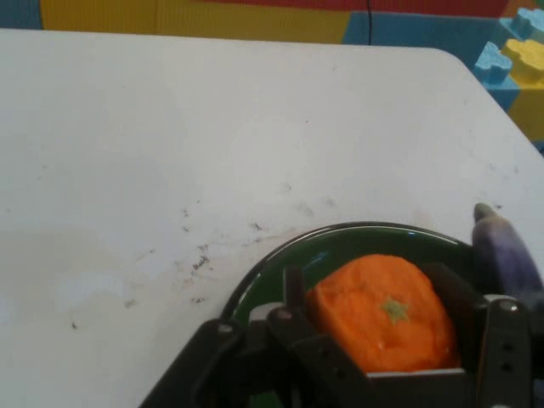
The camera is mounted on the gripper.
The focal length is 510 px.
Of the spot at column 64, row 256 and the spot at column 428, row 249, the spot at column 64, row 256 is lower.
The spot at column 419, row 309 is 5.4 in above the tabletop.
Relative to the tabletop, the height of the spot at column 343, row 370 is 6.5 in.
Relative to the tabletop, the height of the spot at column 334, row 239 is 1.1 in.
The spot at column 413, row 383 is 6.4 in above the tabletop.
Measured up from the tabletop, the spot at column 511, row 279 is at 2.2 in.
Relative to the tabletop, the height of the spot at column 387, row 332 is 5.4 in.
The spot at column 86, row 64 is 0.0 in above the tabletop.
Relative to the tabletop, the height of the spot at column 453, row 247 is 1.3 in.
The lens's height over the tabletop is 10.2 in.
